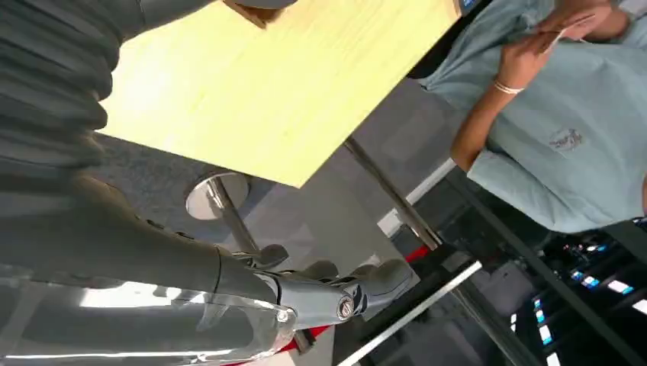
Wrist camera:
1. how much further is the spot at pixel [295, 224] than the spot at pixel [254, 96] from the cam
76.9 in
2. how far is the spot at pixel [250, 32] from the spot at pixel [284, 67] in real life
2.8 in
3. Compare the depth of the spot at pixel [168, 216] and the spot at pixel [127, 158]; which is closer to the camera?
The spot at pixel [127, 158]
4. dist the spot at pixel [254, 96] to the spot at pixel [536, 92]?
22.2 in
